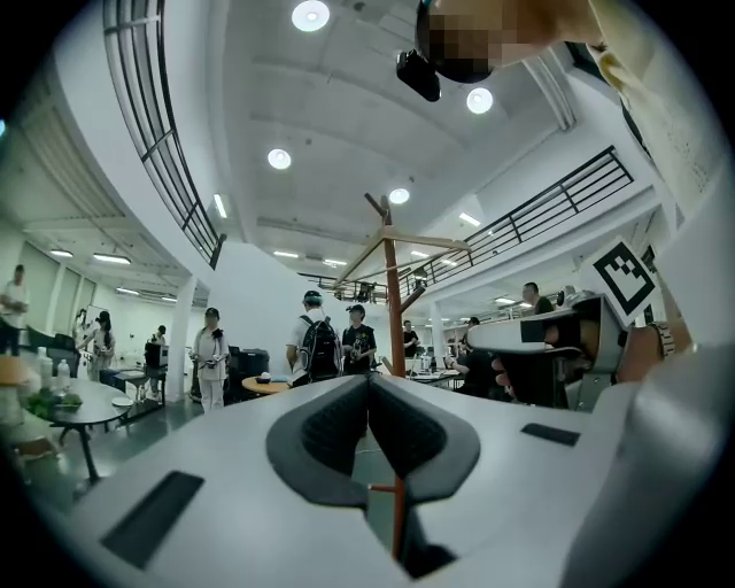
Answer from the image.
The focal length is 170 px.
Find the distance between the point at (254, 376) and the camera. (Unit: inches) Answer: 115.1in.
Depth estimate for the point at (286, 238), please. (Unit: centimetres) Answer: 722.8cm or so.
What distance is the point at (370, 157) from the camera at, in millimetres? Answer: Depth: 4158mm.
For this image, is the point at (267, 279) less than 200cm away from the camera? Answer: No.
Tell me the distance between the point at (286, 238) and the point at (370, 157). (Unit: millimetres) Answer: They're about 4975mm apart.
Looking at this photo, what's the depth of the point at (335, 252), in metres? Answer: 8.462m.
